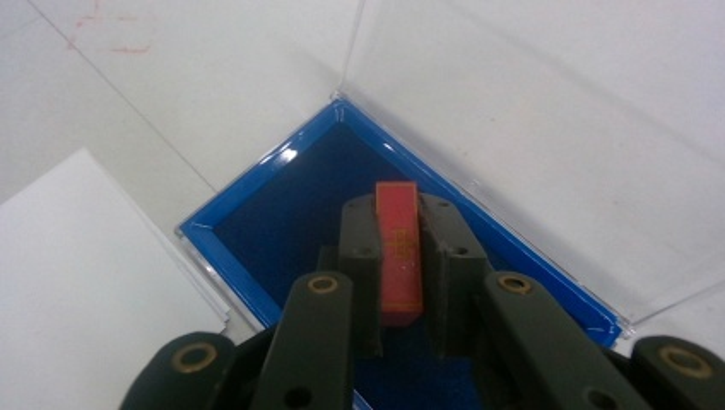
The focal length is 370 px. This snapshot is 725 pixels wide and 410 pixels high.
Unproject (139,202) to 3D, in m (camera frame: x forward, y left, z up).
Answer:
(0.157, 0.094, 0.001)

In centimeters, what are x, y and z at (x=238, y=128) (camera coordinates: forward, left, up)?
(17.1, 5.7, 3.5)

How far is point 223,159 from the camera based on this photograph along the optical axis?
0.539 feet

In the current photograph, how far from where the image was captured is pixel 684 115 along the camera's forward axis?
0.170 m

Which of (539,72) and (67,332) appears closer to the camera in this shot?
(67,332)

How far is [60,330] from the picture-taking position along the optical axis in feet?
0.445

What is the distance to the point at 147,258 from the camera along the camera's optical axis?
5.74 inches

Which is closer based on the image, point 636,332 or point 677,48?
point 636,332

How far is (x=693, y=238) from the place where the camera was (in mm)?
148

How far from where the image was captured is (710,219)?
5.93 inches

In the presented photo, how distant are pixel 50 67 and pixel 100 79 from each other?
1.13 inches

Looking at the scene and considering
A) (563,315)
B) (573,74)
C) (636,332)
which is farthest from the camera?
(573,74)

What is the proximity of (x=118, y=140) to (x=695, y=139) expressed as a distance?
0.260 m

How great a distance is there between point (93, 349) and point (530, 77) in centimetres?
21.7

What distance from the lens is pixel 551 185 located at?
157 mm

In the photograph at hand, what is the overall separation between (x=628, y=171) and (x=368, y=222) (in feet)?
0.439

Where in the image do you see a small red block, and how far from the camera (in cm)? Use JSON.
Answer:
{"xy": [399, 257], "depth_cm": 9.1}

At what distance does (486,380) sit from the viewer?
2.71 inches
